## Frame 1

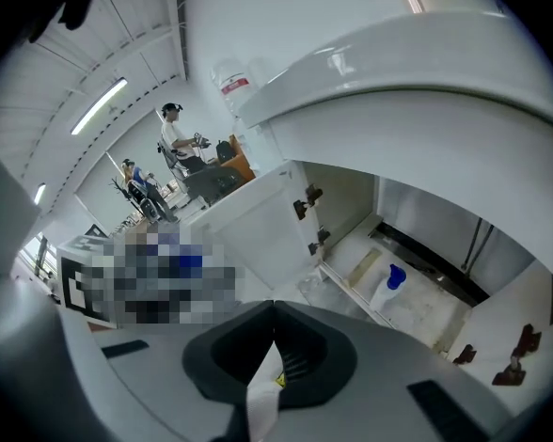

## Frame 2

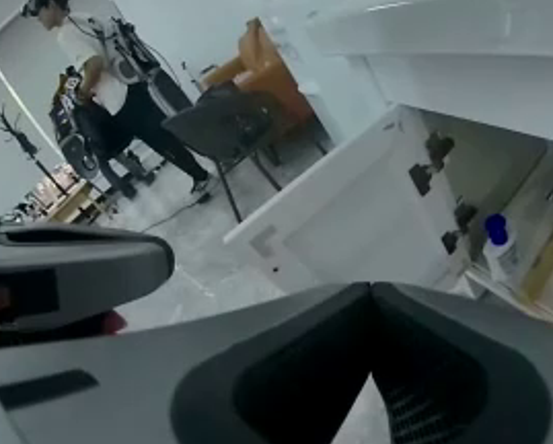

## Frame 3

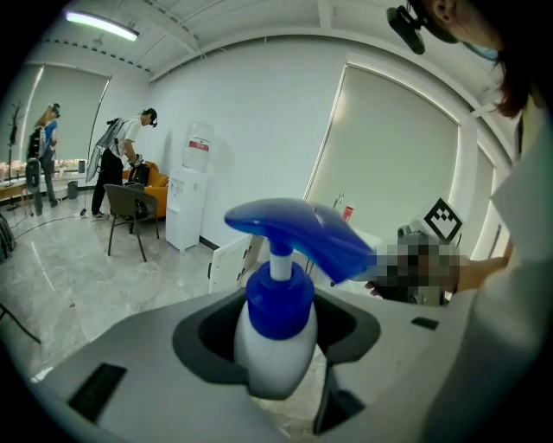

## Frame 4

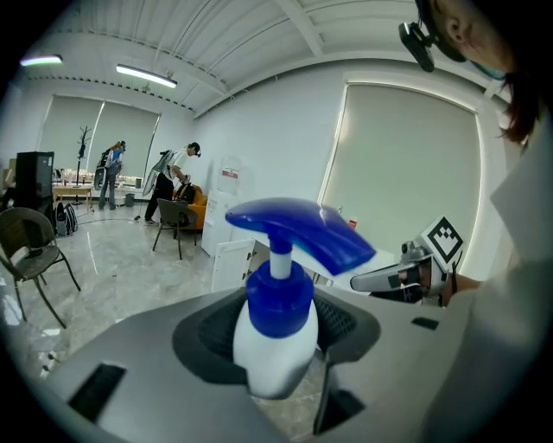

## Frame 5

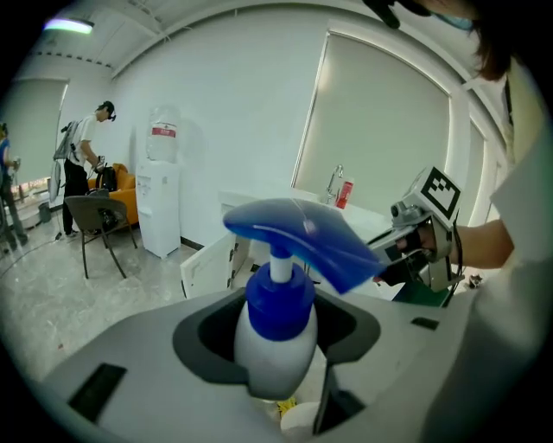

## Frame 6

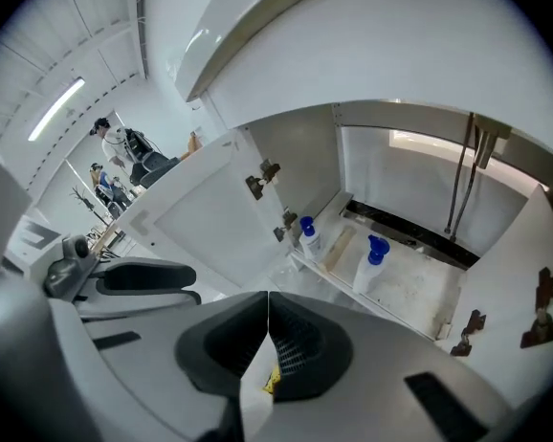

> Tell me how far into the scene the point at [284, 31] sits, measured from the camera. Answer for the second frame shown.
106.9 cm.
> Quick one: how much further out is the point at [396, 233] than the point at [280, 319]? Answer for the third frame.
97.1 cm.
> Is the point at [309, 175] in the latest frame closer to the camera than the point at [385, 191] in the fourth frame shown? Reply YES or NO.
YES.
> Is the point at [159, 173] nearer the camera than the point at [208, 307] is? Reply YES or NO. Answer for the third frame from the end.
NO.
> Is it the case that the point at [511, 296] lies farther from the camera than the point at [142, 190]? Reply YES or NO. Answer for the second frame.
NO.
